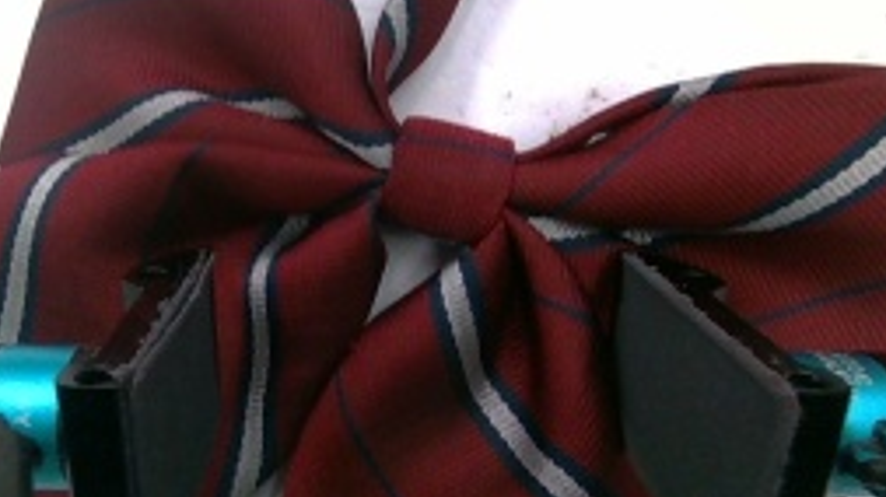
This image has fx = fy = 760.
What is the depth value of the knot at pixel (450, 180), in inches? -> About 3.8 inches.
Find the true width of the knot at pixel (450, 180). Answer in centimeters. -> About 1.5 centimeters.
